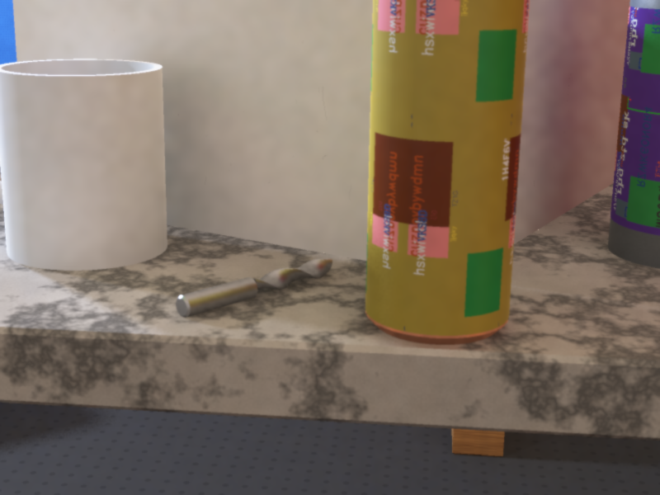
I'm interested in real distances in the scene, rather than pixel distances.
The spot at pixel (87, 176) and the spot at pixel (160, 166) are 1.5 inches apart.
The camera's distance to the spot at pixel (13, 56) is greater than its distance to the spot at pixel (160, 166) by 123.9 inches.
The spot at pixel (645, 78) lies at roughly 17.5 inches from the camera.
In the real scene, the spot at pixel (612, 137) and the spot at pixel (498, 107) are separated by 11.7 inches, point to point.
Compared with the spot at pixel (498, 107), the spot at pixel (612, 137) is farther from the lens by 10.8 inches.
